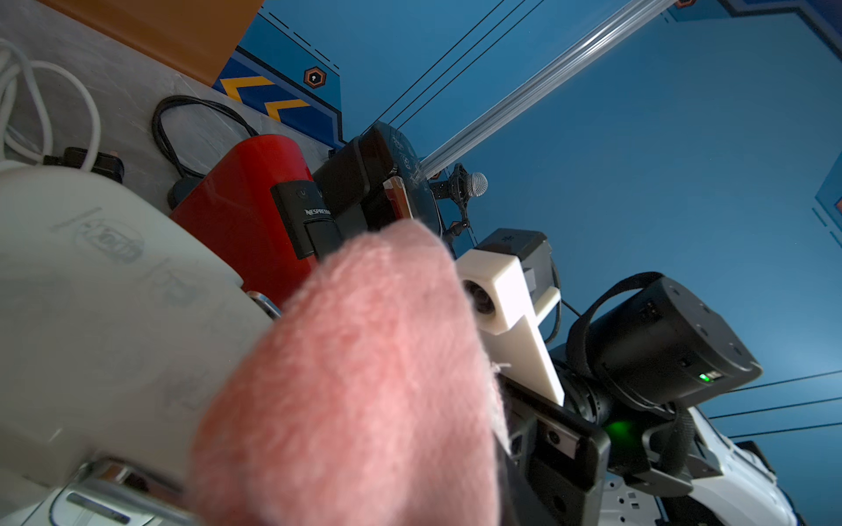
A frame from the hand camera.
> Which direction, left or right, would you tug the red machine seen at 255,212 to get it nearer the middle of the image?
right
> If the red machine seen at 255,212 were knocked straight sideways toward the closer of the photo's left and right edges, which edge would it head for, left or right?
left
